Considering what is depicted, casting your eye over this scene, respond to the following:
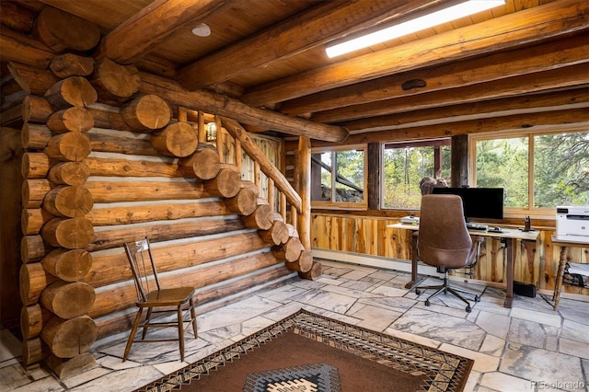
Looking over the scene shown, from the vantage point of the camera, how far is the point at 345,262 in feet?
19.5

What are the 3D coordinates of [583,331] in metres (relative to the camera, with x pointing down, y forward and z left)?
(1.29, 3.09, -2.74)

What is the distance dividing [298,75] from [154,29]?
1666mm

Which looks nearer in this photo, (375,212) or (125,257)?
(125,257)

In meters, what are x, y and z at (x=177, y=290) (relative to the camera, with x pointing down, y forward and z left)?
(0.84, 2.91, 1.05)

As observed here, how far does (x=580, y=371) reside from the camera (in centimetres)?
241

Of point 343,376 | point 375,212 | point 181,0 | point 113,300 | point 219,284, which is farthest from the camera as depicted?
point 375,212

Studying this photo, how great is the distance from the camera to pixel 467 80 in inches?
120

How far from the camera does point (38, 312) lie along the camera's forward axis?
7.83 feet

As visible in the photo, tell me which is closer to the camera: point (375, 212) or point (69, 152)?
point (69, 152)

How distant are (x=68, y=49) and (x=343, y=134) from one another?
4.10m

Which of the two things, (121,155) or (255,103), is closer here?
(121,155)

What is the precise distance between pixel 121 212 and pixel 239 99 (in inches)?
74.7

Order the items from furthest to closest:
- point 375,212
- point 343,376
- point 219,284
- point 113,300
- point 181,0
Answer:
1. point 375,212
2. point 219,284
3. point 113,300
4. point 343,376
5. point 181,0

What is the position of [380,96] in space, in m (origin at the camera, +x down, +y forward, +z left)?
(-1.09, 3.56, -0.94)

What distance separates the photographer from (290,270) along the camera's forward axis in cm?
475

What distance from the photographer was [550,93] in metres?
3.92

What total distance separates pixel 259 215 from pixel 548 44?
3096mm

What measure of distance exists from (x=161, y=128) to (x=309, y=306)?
2.47m

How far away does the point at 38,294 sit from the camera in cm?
238

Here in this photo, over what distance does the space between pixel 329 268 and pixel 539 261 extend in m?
2.94

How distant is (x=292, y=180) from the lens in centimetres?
659

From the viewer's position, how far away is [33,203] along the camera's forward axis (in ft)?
7.78
